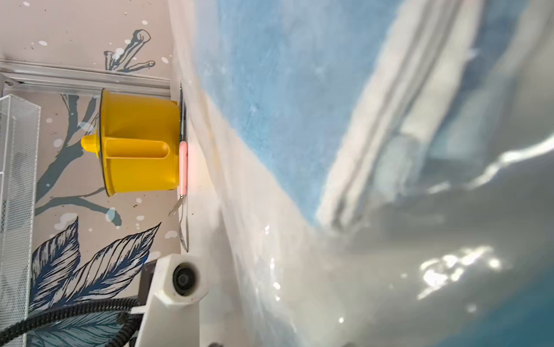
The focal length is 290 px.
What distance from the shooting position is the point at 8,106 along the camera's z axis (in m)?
0.550

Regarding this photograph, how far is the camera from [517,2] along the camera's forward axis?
4.7 cm

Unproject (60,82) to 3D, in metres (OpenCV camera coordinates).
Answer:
(-0.485, -0.188, 0.666)

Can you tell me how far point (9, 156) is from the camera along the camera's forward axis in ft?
1.790

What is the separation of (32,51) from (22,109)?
14.2 centimetres

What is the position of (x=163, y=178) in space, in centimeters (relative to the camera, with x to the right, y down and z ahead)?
(-19.9, 1.0, 50.9)

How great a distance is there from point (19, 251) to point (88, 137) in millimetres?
235

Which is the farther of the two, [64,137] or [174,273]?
[64,137]

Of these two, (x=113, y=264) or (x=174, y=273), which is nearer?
(x=174, y=273)

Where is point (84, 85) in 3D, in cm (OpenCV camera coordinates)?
(-44.4, -18.8, 68.6)

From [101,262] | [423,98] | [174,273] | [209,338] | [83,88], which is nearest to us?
[423,98]

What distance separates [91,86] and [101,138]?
337 mm

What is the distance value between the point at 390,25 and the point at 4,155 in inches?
26.58

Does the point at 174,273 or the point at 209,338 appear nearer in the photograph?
the point at 174,273

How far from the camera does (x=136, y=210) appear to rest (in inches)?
26.33

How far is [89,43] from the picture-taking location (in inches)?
24.63

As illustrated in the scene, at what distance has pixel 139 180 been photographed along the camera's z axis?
49.3 centimetres

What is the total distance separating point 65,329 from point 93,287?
8.0 centimetres

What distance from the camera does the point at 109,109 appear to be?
18.13 inches

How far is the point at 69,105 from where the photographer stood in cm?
68.4

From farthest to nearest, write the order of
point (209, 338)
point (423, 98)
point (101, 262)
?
1. point (101, 262)
2. point (209, 338)
3. point (423, 98)

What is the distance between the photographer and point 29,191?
0.550 m

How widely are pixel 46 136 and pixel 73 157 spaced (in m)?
0.067
